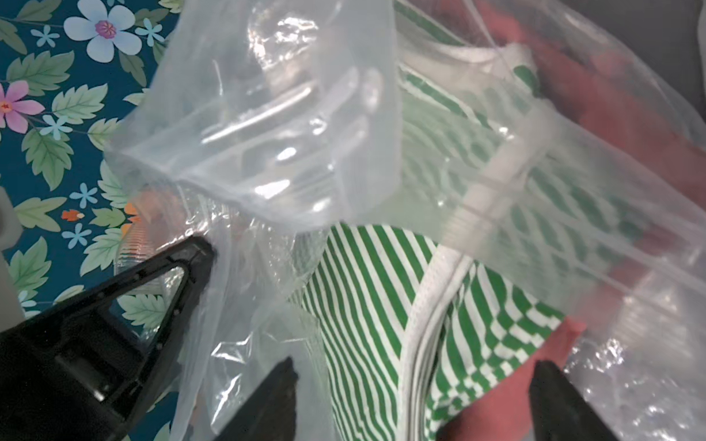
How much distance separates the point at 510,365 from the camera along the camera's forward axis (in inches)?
5.87

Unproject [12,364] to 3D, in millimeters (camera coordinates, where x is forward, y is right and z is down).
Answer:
(192, -142, 54)

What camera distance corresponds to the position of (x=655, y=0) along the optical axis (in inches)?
6.03

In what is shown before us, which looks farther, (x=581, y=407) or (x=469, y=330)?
(x=469, y=330)

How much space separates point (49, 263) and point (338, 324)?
54.5cm

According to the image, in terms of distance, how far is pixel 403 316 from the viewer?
0.18 meters

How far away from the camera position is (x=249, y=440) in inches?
3.42

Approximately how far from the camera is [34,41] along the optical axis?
55.8cm

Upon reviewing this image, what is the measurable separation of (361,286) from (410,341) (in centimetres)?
4.1

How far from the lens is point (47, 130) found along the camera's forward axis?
1.888 feet

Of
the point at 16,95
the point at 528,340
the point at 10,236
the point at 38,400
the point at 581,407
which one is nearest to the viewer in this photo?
the point at 581,407

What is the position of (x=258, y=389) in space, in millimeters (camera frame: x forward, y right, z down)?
(97, -20, 35)

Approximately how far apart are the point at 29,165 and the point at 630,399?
2.290ft

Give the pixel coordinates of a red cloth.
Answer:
(639, 113)

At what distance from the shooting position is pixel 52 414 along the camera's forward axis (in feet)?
0.64

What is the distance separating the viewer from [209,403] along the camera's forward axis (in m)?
0.42

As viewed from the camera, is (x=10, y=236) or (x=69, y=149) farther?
(x=69, y=149)

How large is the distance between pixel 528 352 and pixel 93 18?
0.71m
